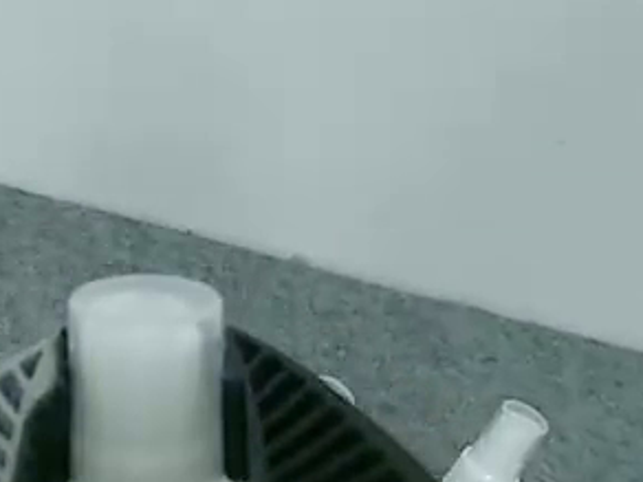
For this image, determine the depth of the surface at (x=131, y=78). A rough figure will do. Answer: About 0.54 m.
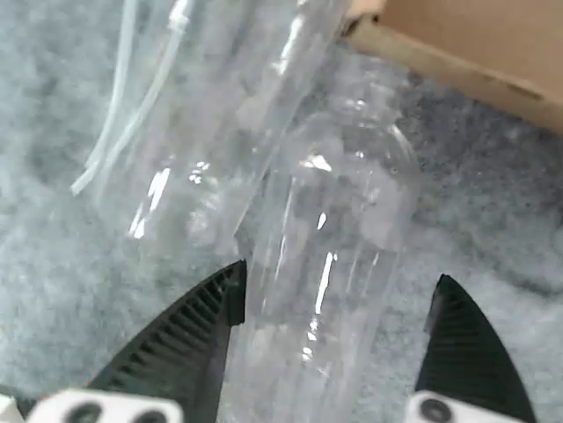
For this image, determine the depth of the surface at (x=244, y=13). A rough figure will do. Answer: About 0.14 m.
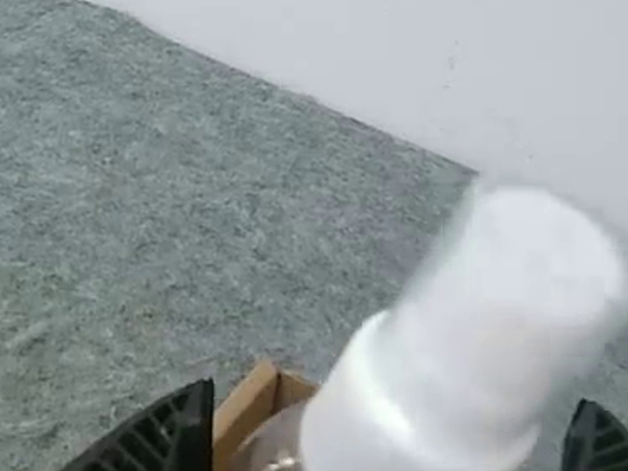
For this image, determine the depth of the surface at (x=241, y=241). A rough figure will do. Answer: About 0.30 m.
